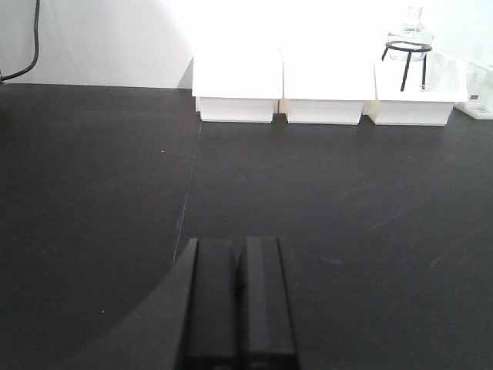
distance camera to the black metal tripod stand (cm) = 65.4
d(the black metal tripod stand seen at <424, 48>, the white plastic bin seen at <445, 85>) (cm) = 8.5
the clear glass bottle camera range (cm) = 66.5
